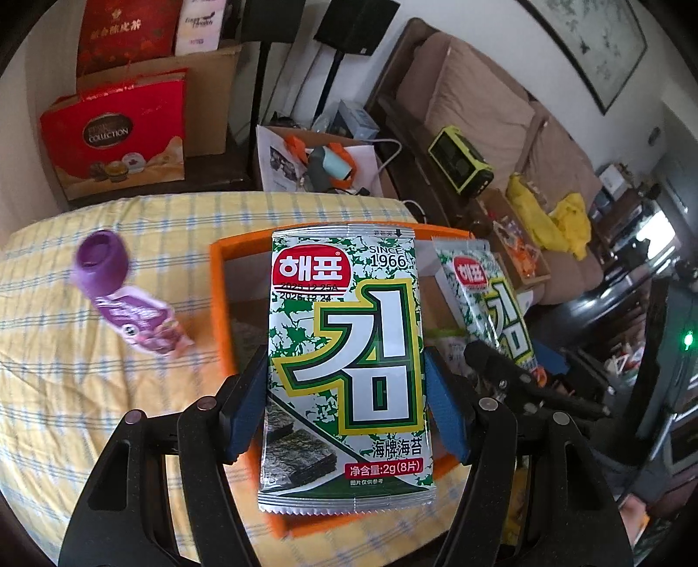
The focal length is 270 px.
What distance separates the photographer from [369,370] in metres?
0.107

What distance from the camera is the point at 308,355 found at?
0.108m

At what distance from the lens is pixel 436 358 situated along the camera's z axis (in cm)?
10.6

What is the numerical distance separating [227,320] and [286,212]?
0.182m

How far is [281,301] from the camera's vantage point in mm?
117

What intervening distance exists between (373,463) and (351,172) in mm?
656

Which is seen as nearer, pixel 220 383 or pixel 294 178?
pixel 220 383

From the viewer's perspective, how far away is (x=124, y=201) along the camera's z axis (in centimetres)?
21.4

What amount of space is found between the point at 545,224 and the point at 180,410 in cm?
112.4

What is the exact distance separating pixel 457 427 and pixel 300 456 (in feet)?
0.201

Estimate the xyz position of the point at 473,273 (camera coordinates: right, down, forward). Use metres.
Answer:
(0.091, -0.006, 0.179)

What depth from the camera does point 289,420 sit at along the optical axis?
9.6 centimetres

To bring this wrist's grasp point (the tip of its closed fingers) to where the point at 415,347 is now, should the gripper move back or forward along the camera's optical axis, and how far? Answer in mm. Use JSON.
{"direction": "back", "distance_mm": 18}

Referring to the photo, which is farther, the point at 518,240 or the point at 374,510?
the point at 518,240

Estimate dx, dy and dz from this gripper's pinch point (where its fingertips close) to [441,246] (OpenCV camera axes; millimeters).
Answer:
(67, -59, 49)

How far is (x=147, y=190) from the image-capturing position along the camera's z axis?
0.435 metres

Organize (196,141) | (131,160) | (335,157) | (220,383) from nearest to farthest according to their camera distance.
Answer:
(220,383) < (131,160) < (196,141) < (335,157)

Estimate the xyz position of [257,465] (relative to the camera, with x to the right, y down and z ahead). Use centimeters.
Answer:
(-4.2, 8.6, 9.9)

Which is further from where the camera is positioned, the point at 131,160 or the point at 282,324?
the point at 131,160

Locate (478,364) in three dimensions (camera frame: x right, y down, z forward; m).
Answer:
(0.080, 0.051, 0.145)

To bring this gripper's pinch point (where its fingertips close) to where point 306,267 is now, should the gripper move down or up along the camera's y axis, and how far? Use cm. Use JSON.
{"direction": "up", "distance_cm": 4.1}

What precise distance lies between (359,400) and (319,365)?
0.071ft

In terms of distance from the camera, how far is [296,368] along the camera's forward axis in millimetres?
106

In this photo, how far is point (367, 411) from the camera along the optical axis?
10.0 cm

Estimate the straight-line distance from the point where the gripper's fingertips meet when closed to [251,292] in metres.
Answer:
0.112

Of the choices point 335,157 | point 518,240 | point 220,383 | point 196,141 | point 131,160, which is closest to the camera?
point 220,383

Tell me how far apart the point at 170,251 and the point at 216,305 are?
132mm
